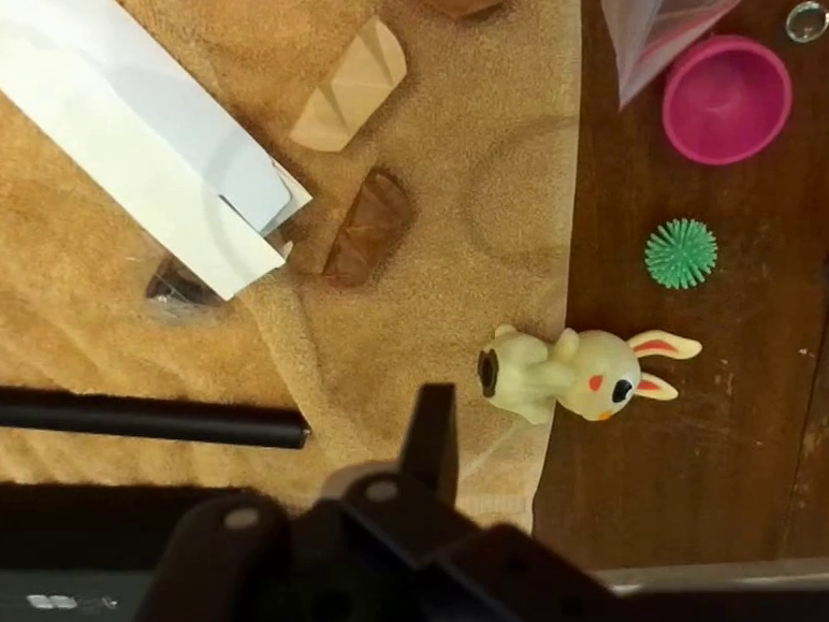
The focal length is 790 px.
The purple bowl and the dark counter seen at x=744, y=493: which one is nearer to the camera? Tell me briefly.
The closer one is the purple bowl.
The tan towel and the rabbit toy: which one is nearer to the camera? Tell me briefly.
The closer one is the tan towel.
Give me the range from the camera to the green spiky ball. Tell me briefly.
Approximately 42.4 cm.
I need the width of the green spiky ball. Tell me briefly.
4.0 cm or so.
